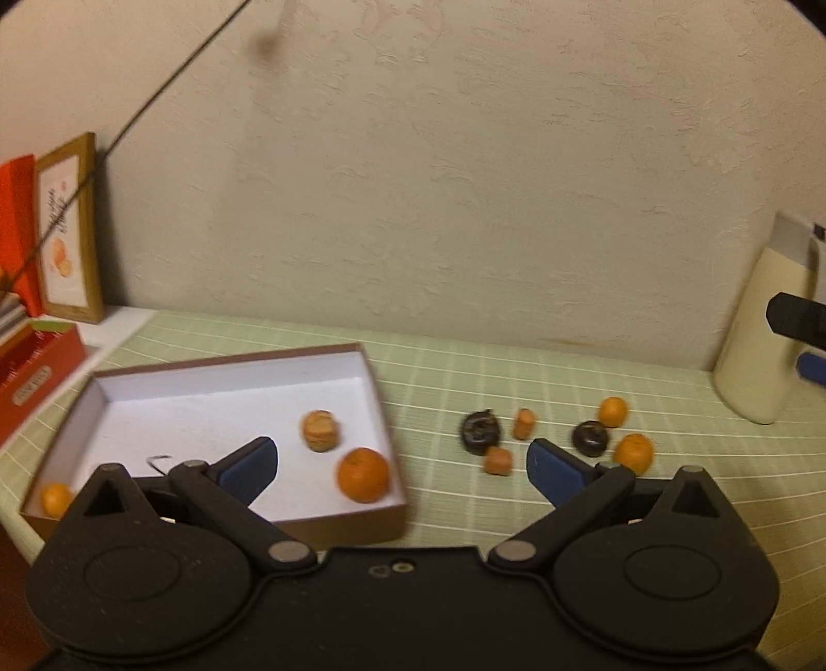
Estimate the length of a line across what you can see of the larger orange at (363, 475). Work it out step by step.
Physical size ~ 3.8 cm
Endpoints: (336, 475), (389, 475)
Size in pixels = 389 - 336 = 53 px
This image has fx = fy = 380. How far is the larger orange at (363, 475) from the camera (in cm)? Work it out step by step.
Depth = focal length * physical size / size in pixels = 380 * 3.8 / 53 = 27.2 cm
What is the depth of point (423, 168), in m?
0.410
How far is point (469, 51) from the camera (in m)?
0.328
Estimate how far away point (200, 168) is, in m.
0.442
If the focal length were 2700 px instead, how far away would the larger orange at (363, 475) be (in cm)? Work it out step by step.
Depth = focal length * physical size / size in pixels = 2700 * 3.8 / 53 = 193.6 cm
